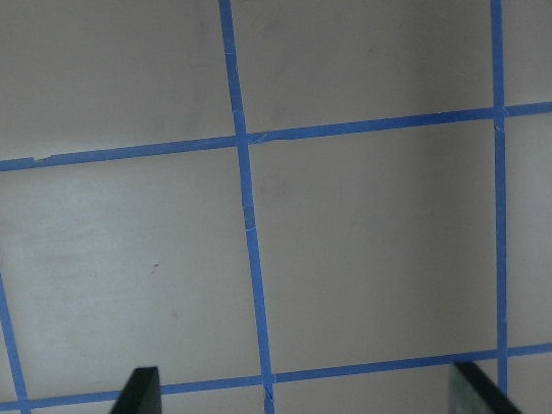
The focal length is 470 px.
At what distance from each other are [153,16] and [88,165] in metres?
0.147

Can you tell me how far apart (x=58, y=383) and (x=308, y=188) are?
1.041 ft

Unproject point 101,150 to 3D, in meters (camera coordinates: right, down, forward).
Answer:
(-0.160, -0.052, 0.433)

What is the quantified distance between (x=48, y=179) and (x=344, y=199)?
277mm

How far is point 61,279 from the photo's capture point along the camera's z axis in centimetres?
45.3

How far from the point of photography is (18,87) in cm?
42.0

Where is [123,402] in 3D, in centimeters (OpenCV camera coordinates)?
(-4.0, 5.1, 12.3)

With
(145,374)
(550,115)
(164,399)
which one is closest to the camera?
(145,374)

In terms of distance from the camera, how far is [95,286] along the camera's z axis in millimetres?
456

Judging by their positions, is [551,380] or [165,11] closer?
[165,11]

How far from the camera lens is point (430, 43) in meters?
0.429

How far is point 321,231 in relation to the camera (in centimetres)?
45.6

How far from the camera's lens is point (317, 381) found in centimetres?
48.3

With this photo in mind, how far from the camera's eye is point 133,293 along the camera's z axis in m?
0.459

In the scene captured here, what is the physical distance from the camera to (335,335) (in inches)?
18.72

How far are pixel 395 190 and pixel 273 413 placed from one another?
0.258m

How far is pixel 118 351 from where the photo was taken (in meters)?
0.469

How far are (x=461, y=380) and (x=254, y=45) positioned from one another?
35.4cm

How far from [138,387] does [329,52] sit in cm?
36.2

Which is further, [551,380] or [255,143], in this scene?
[551,380]

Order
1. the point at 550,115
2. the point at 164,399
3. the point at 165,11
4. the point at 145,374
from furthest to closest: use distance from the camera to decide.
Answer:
the point at 164,399 → the point at 550,115 → the point at 165,11 → the point at 145,374

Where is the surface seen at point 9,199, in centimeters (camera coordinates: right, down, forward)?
(-24.8, -0.7, 43.7)

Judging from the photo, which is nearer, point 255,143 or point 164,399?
point 255,143
